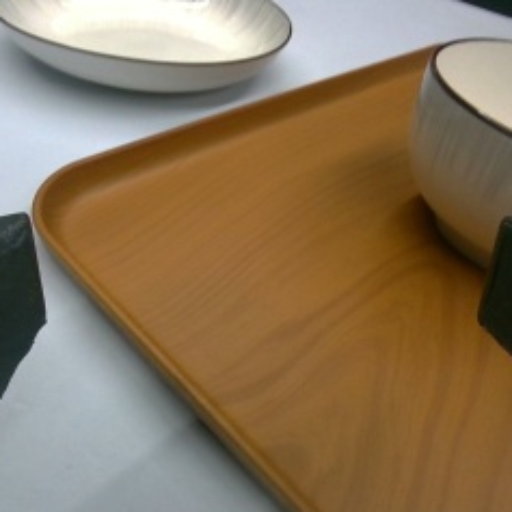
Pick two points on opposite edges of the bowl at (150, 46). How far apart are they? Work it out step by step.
Physical span: about 14.9 cm
Opposite edges: (20, 46), (284, 46)
Span in the image = 284 - 20 = 264 px
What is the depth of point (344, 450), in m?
0.127
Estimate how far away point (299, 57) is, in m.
0.344
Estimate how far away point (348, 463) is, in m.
0.124
